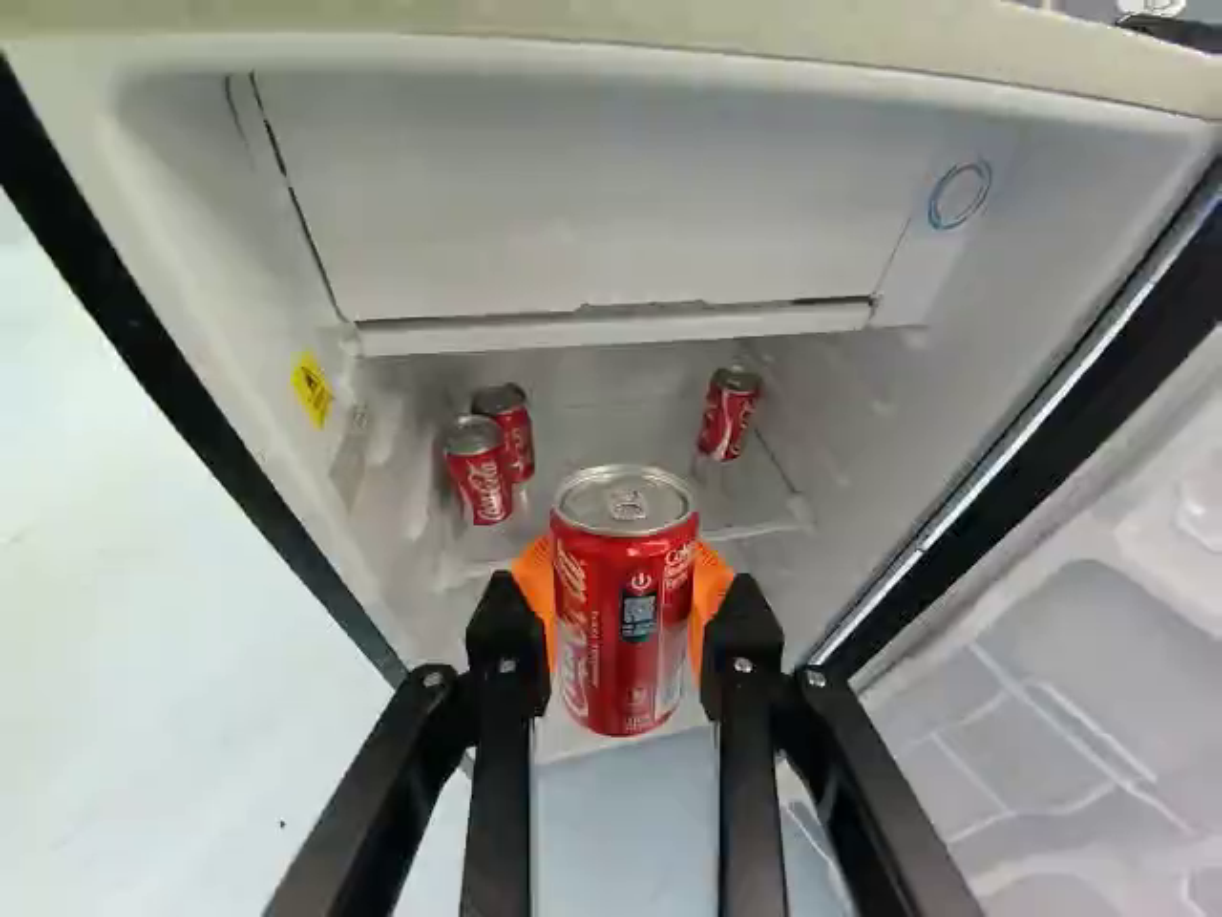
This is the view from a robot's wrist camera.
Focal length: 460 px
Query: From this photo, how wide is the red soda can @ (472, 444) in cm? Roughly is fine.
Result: 5 centimeters
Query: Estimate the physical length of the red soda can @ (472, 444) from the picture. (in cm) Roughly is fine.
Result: 11 centimeters
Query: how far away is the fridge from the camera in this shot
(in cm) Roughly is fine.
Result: 28 centimeters
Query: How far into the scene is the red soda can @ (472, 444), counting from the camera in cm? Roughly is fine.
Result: 41 centimeters
